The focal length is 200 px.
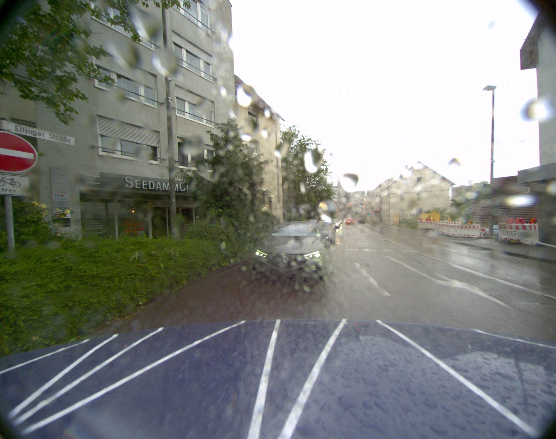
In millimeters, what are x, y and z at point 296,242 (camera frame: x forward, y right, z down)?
(5614, 495, 592)

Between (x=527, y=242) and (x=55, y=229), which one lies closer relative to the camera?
(x=55, y=229)

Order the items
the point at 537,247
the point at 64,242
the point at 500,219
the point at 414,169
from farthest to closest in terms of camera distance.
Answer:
the point at 414,169 > the point at 500,219 > the point at 537,247 > the point at 64,242

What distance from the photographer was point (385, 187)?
42.0 metres

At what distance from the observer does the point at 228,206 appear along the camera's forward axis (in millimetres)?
7547

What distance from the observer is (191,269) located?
471 cm

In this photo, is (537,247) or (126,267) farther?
(537,247)

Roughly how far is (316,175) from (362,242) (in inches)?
681

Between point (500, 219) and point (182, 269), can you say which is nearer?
point (182, 269)

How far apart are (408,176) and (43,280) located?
4457 centimetres

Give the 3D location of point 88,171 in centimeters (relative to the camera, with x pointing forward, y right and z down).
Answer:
(744, -726, -192)

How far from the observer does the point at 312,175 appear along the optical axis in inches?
1231

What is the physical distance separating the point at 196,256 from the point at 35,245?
9.52 ft

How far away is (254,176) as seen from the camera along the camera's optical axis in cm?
840

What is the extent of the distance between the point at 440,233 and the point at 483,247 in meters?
10.3

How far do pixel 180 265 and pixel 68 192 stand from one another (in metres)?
5.97

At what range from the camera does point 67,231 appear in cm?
698

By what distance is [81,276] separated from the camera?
10.2 ft

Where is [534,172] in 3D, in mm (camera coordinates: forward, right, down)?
(9308, 12149, -2328)

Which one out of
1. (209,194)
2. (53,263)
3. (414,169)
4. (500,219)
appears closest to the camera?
(53,263)

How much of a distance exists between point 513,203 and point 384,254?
30.2 m

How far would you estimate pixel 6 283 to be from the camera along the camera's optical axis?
255 centimetres

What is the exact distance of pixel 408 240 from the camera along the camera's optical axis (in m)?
36.7
